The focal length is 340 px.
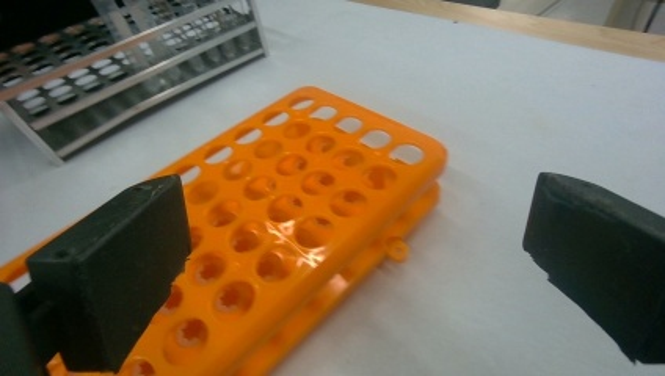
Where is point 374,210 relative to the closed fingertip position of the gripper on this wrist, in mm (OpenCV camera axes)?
(11, 2, 48)

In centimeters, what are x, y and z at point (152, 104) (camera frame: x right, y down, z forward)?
(-17.6, -8.4, 33.5)

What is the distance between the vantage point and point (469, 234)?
0.200 meters

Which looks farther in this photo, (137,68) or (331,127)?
(137,68)

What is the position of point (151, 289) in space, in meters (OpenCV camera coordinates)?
(-0.039, 0.021, 0.073)

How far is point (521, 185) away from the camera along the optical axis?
219mm

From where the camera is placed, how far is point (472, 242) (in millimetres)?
196

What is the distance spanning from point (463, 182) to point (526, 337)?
102mm

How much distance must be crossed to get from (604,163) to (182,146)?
1.053ft

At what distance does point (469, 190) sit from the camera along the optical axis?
0.222 meters

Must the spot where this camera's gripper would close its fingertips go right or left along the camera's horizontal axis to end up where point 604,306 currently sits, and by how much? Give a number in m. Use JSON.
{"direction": "right", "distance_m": 0.045}

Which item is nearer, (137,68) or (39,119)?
(39,119)

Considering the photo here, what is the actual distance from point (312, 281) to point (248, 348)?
0.116ft

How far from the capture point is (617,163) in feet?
0.722

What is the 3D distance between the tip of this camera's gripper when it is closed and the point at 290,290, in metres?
0.049

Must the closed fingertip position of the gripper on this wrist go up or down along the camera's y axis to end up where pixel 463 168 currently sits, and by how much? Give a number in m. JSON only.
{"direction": "up", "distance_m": 0.023}

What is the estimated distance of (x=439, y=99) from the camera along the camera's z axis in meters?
0.296

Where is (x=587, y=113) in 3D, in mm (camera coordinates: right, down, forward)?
(195, -58, 257)

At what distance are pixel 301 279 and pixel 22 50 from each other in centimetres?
36.5

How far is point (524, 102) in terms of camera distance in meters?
0.276

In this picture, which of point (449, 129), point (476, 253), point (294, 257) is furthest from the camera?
point (449, 129)

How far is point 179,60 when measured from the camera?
33.3 cm

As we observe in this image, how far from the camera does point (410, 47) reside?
14.44 inches

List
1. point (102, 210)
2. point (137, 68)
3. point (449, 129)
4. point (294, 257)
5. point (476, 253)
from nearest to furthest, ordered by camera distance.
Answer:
point (102, 210) < point (294, 257) < point (476, 253) < point (449, 129) < point (137, 68)

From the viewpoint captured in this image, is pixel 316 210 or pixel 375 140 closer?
pixel 316 210

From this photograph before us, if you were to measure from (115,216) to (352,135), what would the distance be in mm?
149
